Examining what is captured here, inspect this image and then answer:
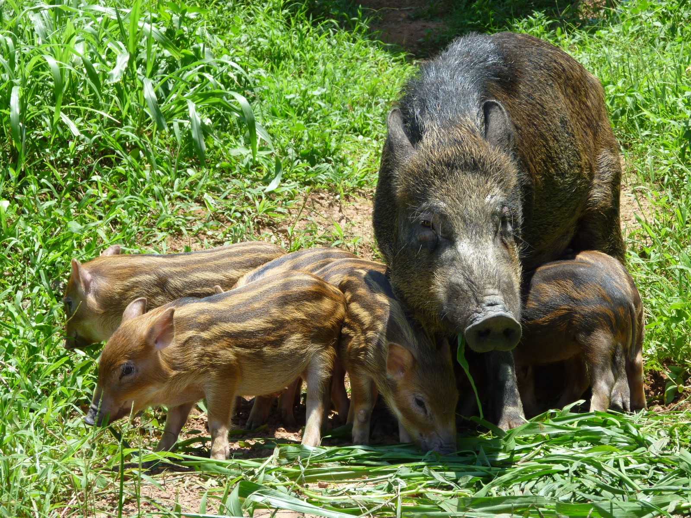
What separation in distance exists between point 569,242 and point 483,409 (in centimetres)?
125

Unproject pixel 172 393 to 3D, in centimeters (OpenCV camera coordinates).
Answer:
(-81, 63, 353)

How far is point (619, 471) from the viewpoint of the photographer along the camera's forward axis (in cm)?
316

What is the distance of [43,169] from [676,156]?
180 inches

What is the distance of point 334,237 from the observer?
5.41 m

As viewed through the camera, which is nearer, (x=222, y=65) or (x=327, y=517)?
(x=327, y=517)

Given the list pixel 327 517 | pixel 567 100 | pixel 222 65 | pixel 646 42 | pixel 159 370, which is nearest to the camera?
pixel 327 517

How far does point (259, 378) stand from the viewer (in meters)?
3.69

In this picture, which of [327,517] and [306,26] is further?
[306,26]

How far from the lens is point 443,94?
4.06 m

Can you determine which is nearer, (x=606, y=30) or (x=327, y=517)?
(x=327, y=517)

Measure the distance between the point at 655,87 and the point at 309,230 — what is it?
3.35 meters

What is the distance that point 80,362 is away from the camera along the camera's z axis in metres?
3.92

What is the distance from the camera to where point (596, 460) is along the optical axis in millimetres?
3172

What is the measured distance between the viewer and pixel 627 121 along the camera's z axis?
255 inches

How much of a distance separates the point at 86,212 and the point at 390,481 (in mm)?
2779

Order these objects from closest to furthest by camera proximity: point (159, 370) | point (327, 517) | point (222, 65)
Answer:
1. point (327, 517)
2. point (159, 370)
3. point (222, 65)

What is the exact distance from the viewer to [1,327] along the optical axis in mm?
4000

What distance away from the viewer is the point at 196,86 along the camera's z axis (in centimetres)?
548

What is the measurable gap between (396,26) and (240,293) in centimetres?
658

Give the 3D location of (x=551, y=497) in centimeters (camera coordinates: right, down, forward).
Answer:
(82, 95, 300)

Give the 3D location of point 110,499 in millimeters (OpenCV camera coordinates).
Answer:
(-944, 965, 3035)

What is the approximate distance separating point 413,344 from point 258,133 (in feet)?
8.23
